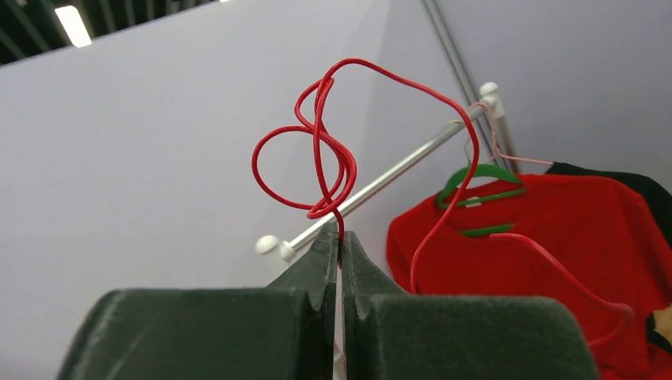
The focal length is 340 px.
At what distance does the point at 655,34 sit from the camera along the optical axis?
565 mm

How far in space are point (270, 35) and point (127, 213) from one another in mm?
404

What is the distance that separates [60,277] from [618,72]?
99.0 cm

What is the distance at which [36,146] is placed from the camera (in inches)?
18.89

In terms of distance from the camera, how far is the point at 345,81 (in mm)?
714

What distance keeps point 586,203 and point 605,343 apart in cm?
26.7

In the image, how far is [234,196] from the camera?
0.604 meters

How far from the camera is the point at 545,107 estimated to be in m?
0.749

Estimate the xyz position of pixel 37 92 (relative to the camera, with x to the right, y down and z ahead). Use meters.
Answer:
(-0.435, -0.145, 0.483)

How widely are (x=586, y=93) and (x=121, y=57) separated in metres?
0.852

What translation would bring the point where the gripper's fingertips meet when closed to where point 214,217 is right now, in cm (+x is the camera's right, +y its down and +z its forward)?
(-21.9, 2.2, 43.7)

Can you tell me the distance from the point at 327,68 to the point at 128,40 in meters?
0.349

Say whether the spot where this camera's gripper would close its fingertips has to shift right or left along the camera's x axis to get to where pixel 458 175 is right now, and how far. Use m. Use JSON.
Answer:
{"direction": "right", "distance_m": 0.206}

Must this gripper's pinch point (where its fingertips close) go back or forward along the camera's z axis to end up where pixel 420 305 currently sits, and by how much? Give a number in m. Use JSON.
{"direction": "back", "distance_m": 0.115}

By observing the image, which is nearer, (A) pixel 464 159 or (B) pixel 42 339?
(B) pixel 42 339

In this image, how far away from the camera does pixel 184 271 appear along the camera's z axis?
1.843ft

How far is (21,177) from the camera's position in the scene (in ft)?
1.545

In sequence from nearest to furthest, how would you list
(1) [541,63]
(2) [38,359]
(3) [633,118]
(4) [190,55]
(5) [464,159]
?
(2) [38,359], (4) [190,55], (3) [633,118], (1) [541,63], (5) [464,159]

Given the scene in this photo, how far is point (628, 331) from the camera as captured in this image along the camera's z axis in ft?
1.833

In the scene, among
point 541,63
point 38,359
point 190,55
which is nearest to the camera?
point 38,359

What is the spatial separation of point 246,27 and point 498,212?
22.28 inches

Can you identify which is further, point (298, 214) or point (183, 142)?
point (298, 214)

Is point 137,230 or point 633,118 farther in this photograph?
point 633,118

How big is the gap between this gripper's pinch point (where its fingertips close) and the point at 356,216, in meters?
0.566

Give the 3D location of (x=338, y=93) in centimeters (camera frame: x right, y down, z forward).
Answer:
(-0.7, -20.8, 70.7)

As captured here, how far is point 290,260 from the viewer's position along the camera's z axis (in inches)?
16.93

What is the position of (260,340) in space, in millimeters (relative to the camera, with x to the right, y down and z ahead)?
(-8, 14, 32)
